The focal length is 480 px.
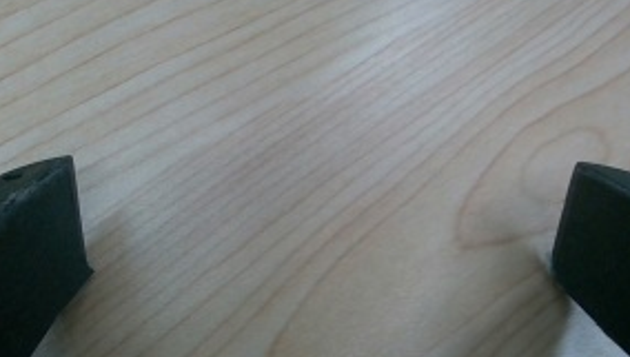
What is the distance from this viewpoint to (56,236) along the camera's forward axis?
72mm

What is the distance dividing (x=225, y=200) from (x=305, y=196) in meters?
0.017

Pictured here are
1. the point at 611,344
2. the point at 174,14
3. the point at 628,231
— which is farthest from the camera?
the point at 174,14

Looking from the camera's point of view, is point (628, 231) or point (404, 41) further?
point (404, 41)

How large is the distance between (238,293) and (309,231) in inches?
0.76

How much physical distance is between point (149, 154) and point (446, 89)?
2.82 inches

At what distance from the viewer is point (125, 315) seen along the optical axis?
0.091m

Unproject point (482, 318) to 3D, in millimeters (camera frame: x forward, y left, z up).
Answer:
(98, -32, -27)

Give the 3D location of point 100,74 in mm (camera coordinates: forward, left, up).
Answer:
(110, 51, 25)

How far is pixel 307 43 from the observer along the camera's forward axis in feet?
0.393

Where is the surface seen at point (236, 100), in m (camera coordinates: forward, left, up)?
(0.111, 0.019, 0.018)

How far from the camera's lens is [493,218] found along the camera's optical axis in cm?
10.7

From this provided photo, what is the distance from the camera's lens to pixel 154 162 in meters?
0.103

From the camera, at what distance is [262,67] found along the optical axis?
4.55 inches

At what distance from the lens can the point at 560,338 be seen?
0.098 m

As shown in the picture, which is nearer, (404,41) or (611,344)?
(611,344)

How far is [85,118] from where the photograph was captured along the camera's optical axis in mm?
106

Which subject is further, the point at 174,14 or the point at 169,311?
the point at 174,14

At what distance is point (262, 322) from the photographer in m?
0.094

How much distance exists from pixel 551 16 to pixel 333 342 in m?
0.102

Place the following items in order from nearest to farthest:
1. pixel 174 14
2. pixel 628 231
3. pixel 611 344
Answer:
pixel 628 231 → pixel 611 344 → pixel 174 14

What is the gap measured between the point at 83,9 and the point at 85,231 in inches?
2.33
